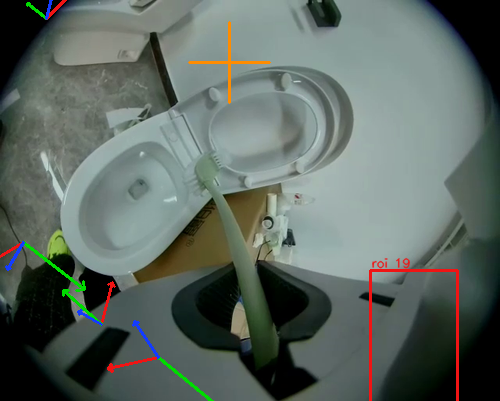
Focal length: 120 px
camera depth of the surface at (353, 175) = 51 cm
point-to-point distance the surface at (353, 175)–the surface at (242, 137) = 60 cm
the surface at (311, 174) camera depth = 60 cm
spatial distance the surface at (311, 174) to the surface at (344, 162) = 19 cm
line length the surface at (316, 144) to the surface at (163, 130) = 52 cm
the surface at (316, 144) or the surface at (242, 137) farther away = the surface at (242, 137)
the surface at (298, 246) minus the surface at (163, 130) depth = 68 cm
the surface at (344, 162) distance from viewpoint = 49 cm
